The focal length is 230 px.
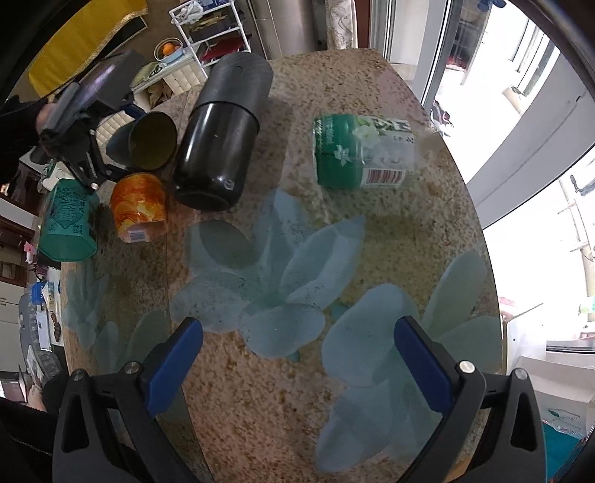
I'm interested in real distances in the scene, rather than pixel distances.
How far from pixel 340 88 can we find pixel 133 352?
1.364ft

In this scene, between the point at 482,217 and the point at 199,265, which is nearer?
the point at 199,265

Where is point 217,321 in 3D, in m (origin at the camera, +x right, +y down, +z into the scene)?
(-0.075, 0.062, 0.193)

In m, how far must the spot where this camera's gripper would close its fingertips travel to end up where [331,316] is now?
0.06

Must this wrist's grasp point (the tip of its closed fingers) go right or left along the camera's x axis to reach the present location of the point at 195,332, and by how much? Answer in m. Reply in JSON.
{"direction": "left", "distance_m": 0.054}

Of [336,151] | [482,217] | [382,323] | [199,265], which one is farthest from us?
[482,217]

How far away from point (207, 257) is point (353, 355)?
0.16 meters

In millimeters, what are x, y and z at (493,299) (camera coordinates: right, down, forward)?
(189, 45, 159)

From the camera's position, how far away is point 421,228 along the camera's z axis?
185mm

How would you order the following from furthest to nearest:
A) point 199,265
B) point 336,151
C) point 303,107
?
point 303,107 > point 199,265 > point 336,151

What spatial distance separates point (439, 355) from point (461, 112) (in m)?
1.64

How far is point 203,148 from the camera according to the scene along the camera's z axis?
16.1 centimetres

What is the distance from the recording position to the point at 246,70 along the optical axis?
174 millimetres

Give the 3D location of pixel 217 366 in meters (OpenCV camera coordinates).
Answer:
(-0.076, 0.105, 0.183)

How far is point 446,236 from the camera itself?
0.590ft

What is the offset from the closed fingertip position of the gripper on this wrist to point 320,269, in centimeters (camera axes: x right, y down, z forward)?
(1.6, -2.3, 6.1)

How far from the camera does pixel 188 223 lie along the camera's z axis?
0.722 feet

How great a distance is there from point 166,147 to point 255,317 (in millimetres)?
240

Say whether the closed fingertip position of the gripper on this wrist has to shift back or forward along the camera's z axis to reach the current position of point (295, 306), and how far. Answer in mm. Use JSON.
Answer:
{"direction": "forward", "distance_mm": 57}

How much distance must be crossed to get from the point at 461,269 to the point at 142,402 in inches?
9.34

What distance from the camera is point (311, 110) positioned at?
232mm

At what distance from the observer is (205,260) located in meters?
0.21

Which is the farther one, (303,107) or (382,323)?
(303,107)

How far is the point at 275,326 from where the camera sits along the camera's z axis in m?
0.18

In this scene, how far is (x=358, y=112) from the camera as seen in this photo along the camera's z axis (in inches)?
8.78

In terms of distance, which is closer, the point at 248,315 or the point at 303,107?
the point at 248,315

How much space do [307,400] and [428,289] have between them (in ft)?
0.46
